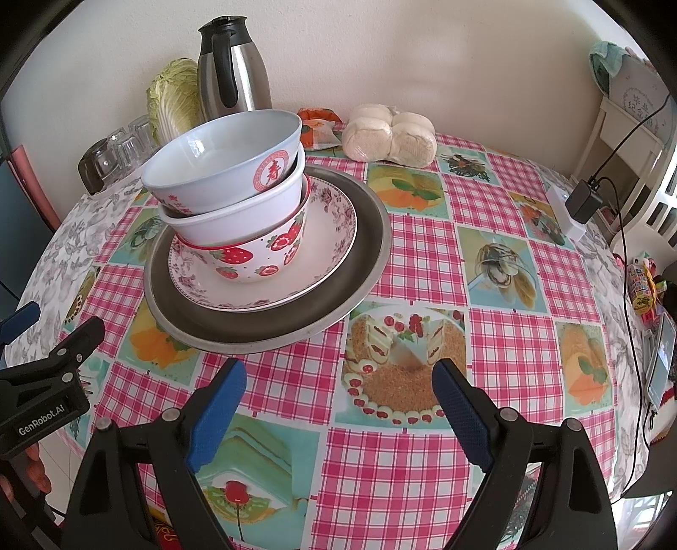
What's the depth to the wide metal plate seen at (339, 305) in centimeters? Tell me briefly.
Answer:
Maybe 17.4 centimeters.
Along the viewing direction, how far away is the white bowl seen at (237, 220) in centimeters? Tell me briefly.
Answer:
The depth is 14.0 centimeters.
What's the distance from my viewpoint to the strawberry bowl seen at (254, 258) in centimeters? Tell me briefly.
Answer:
About 17.2 centimeters.
Please verify whether the lens is less than 10 centimeters from the spot at (383, 422).
Answer:
nope
